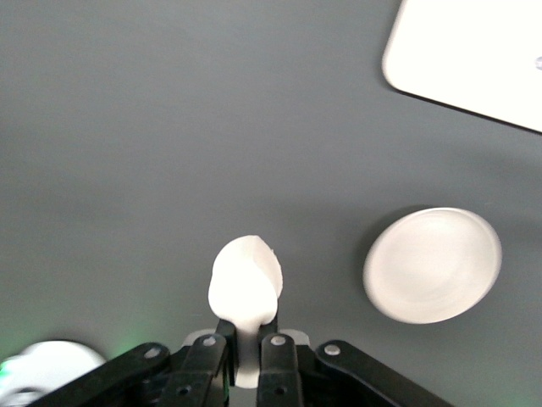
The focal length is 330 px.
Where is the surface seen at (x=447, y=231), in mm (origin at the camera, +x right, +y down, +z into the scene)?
(264, 36, 495)

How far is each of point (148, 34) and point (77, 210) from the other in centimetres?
27.6

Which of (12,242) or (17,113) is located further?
(12,242)

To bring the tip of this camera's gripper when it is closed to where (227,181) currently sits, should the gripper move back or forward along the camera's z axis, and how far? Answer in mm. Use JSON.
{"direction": "forward", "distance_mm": 314}

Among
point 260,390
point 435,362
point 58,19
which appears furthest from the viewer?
point 435,362

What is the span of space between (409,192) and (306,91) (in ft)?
0.695

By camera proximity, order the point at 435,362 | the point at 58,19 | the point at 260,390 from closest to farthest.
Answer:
the point at 260,390 < the point at 58,19 < the point at 435,362

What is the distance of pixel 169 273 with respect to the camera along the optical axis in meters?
0.529

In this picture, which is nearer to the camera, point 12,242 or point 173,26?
point 173,26

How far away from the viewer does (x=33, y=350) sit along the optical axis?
0.567 m

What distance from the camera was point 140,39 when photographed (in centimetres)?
41.7

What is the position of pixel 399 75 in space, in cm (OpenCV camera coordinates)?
(16.4, -17.2, 42.6)

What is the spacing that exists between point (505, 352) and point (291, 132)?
54.4 centimetres

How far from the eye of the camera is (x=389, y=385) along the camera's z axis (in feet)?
0.306

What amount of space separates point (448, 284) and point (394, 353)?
0.529 feet

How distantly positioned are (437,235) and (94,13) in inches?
22.06

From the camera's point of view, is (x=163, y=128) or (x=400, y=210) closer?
(x=163, y=128)

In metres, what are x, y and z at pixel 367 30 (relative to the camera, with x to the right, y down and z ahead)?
(0.119, -0.223, 0.412)

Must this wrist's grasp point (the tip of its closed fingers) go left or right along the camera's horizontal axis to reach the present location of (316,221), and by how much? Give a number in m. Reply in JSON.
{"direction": "right", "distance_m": 0.075}

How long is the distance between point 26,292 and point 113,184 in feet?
0.840

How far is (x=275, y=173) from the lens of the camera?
0.474 m

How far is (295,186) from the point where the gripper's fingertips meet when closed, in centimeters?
33.2

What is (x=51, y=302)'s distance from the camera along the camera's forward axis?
1.801 feet

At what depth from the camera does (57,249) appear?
0.516 meters

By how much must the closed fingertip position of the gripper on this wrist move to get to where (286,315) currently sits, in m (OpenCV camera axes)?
(0.032, 0.120, 0.390)

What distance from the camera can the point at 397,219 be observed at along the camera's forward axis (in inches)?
19.61

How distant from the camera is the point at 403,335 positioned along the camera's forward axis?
56.8 cm
